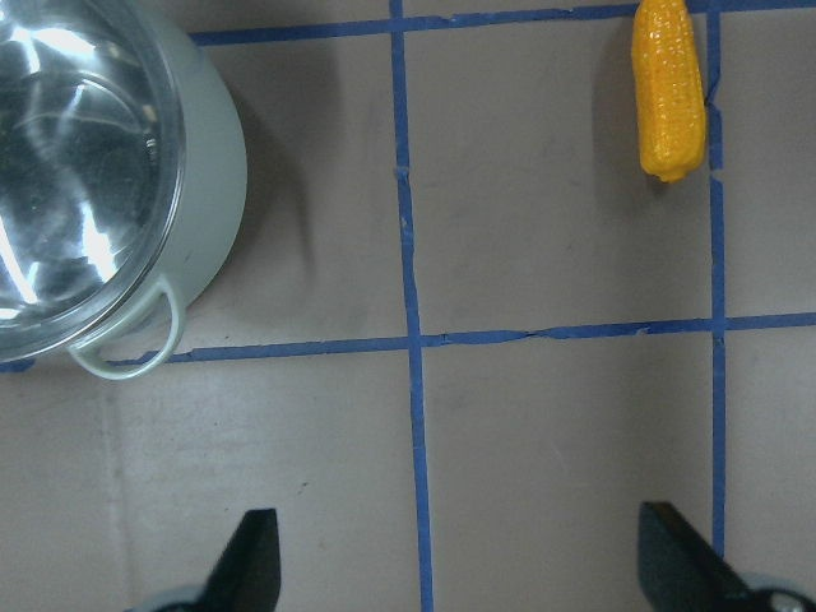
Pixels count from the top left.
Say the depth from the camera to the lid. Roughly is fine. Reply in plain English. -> The depth of the lid is 40 cm.
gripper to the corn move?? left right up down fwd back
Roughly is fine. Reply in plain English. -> The hand-frame displacement from the fingertips to the corn is 16 cm right, 21 cm up and 26 cm forward.
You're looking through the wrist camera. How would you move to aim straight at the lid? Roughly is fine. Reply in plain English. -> Centering the claw on the lid means moving it 23 cm left and 17 cm up.
